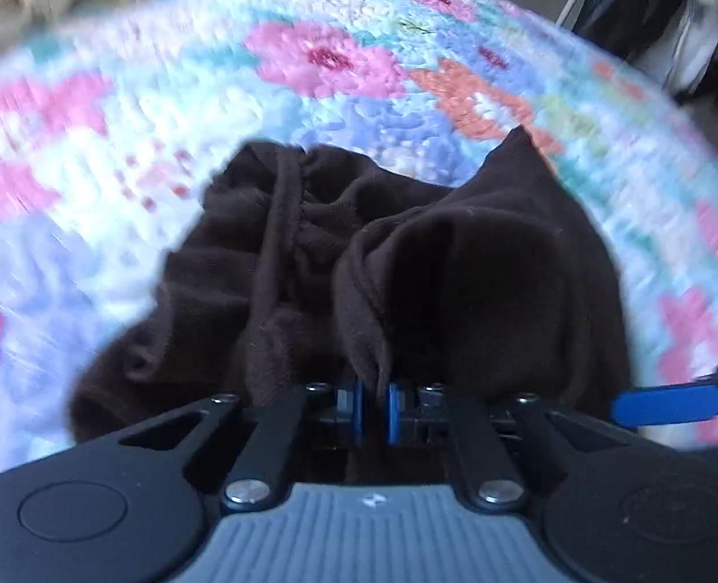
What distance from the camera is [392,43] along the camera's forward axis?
0.412m

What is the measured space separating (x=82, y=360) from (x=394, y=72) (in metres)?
0.357

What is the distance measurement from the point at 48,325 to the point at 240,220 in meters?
0.109

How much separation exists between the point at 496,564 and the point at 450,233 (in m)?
0.113

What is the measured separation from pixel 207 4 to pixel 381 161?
299mm

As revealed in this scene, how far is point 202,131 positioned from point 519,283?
21.5 cm

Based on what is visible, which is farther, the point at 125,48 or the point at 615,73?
the point at 615,73

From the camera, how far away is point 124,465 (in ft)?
0.208

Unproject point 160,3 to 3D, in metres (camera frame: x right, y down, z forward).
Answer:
(-0.218, -0.306, 0.349)

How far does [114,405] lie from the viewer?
130 mm

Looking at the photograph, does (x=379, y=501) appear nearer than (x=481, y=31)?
Yes

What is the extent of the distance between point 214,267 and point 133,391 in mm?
67

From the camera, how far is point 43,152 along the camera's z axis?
21.0 centimetres

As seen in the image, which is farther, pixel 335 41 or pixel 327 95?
pixel 335 41

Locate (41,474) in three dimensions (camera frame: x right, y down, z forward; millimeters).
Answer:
(-56, 33, 55)

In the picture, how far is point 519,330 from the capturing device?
6.21 inches

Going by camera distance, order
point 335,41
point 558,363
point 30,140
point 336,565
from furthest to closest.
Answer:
point 335,41 → point 30,140 → point 558,363 → point 336,565

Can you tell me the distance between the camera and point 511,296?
0.515 ft

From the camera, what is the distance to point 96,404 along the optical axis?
127 millimetres

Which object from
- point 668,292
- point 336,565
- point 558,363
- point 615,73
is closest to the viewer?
point 336,565

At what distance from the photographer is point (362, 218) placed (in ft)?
0.666

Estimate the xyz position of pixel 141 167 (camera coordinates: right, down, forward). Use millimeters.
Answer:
(-131, -72, 226)

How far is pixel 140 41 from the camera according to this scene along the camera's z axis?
0.976ft
